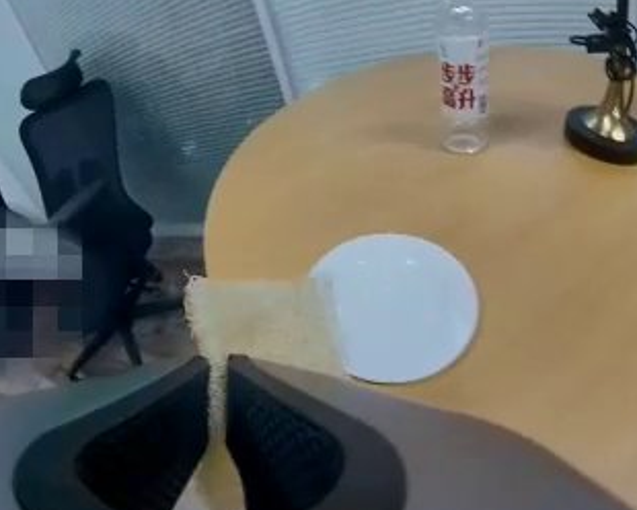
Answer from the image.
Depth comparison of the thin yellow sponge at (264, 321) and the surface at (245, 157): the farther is the surface at (245, 157).
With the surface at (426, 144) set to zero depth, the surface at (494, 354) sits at -9 inches.
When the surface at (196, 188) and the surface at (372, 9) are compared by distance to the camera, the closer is the surface at (372, 9).
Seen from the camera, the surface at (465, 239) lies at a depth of 13 inches.
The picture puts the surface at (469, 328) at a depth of 10 inches.
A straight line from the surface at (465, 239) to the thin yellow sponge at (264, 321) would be 11 inches long.
